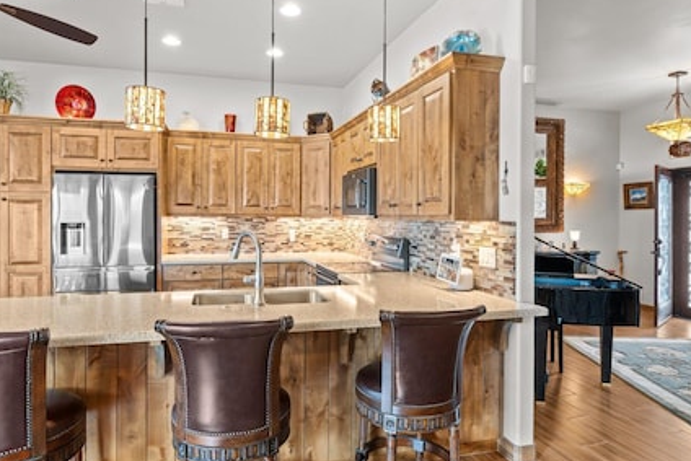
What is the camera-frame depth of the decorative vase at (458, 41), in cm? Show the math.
Edge pixels: (442, 43), (481, 42)
Physical size across the line of sight ≈ 25.1 cm
Apparent size = √((481 − 442)² + (43 − 42)²) = 39 px
Focal length ≈ 470 px
Depth = focal length × physical size / apparent size = 470 × 25.1 / 39 = 302.5 cm
